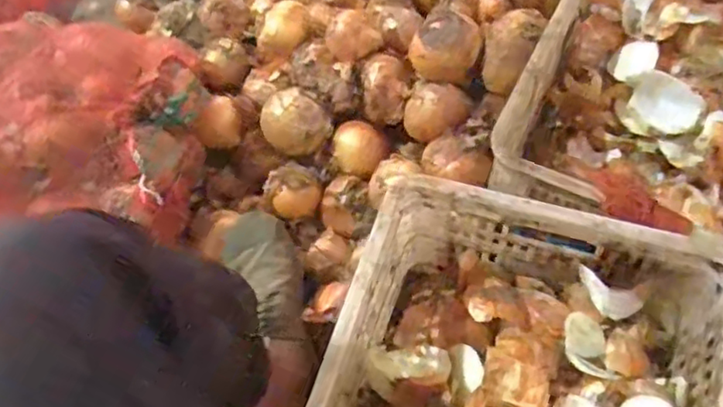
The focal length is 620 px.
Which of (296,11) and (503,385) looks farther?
(296,11)

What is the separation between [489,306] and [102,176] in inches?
19.30

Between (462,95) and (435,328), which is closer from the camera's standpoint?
(435,328)

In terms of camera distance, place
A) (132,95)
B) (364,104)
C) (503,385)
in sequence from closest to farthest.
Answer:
(503,385) → (132,95) → (364,104)

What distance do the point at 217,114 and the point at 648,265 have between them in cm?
61.4

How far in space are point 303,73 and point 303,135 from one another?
0.10 metres

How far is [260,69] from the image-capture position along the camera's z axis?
3.162ft

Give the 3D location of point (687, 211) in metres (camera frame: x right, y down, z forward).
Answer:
(0.410, 0.010, 0.777)

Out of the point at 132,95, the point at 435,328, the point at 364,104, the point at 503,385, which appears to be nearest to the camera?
the point at 503,385

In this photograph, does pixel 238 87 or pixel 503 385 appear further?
pixel 238 87

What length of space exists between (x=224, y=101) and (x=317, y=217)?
8.74 inches

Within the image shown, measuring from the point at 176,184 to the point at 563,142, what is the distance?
0.53 m

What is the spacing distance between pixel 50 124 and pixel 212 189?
0.877 ft

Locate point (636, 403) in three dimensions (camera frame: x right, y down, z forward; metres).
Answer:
(0.257, 0.187, 0.578)

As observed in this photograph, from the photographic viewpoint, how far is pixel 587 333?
0.67m

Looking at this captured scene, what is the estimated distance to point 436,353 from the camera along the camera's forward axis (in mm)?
714

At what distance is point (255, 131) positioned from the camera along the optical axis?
94.1 cm

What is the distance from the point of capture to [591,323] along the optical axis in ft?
2.21

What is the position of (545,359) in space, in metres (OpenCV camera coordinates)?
(0.190, 0.161, 0.639)

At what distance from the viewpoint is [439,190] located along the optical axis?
26.12 inches

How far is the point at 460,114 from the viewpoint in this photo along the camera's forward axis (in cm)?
85.7

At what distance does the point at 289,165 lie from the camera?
0.91 meters

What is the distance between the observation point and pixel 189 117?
0.87 m
